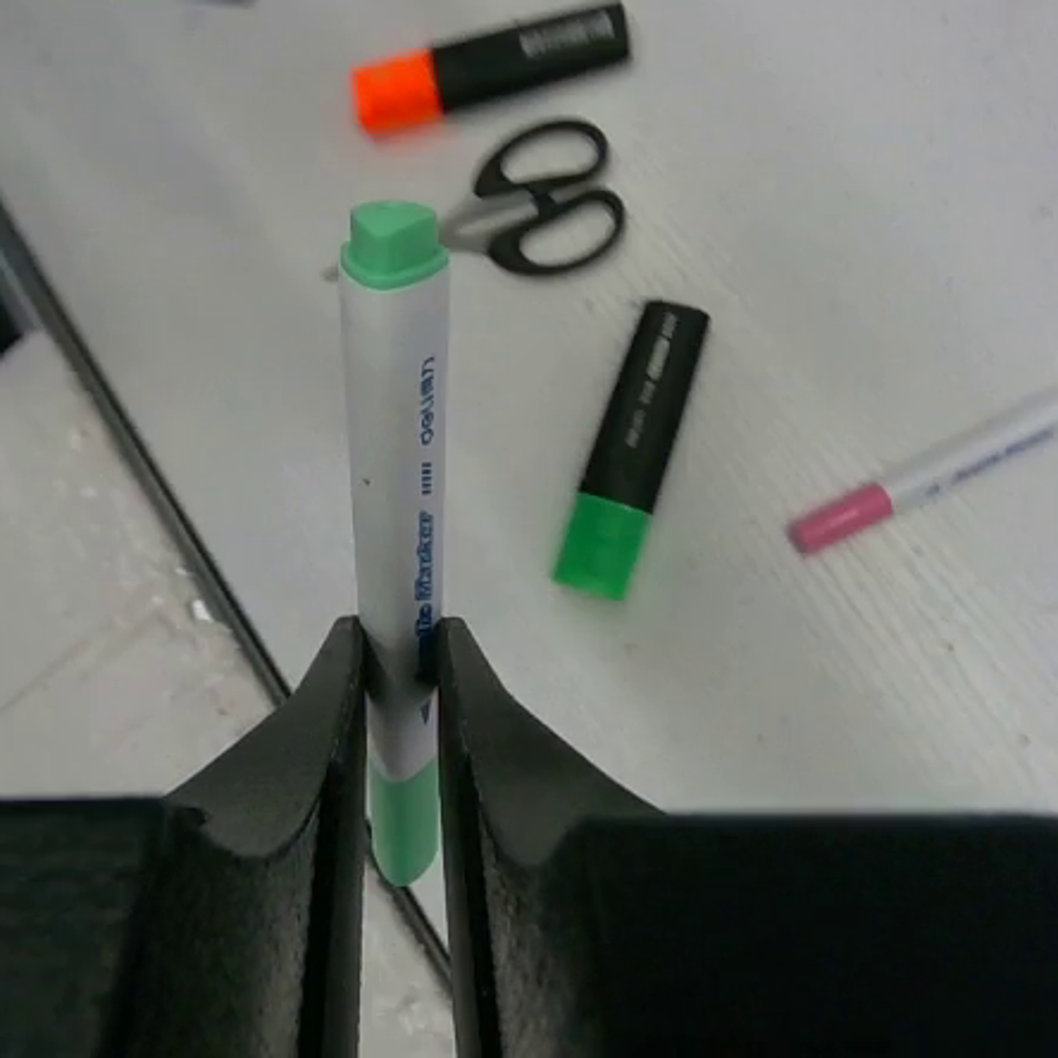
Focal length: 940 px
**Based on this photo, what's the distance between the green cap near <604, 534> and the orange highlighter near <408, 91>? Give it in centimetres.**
About 18.3cm.

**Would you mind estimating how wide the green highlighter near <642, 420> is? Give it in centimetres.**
About 2.6cm across.

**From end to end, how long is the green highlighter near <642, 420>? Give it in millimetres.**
Somewhere around 102mm.

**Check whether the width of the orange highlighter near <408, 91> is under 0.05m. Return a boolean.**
True

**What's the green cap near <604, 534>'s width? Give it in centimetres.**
It measures about 2.4cm.

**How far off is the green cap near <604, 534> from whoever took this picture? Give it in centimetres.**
It's about 31.7cm away.

